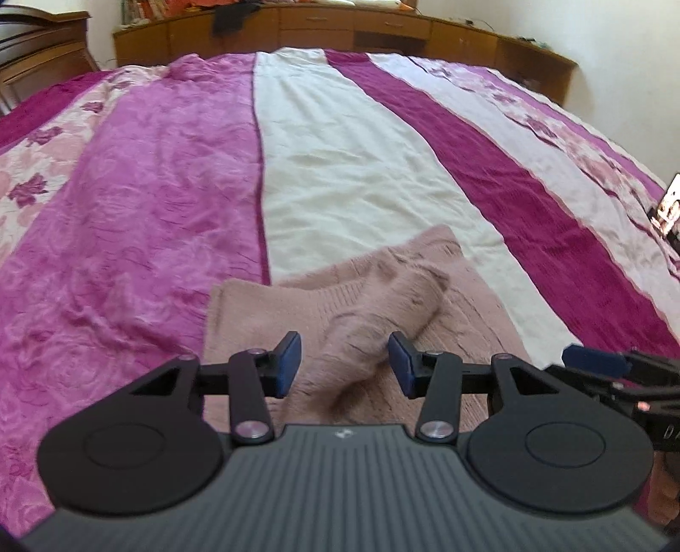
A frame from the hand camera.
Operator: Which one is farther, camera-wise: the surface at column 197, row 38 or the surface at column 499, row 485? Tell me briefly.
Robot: My answer is the surface at column 197, row 38.
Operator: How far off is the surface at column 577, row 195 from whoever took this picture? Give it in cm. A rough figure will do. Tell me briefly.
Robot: About 46 cm.
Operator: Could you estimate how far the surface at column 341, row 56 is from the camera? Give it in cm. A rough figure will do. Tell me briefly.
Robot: It's about 106 cm away.
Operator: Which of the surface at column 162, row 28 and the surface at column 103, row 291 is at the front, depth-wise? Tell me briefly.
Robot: The nearer one is the surface at column 103, row 291.
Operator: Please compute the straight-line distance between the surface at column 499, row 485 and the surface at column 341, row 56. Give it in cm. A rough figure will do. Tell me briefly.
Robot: Best guess: 133 cm.
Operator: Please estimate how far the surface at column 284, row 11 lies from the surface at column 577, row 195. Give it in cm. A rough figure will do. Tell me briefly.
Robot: It comes to 211 cm.
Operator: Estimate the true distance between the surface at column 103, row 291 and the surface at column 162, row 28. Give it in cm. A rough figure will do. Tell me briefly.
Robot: Somewhere around 220 cm.
